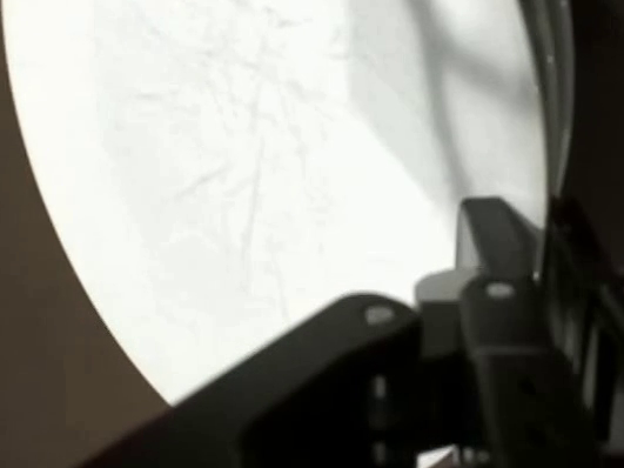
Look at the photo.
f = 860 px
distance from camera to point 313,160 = 21 centimeters
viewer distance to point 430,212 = 19 centimeters
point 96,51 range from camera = 25 centimeters
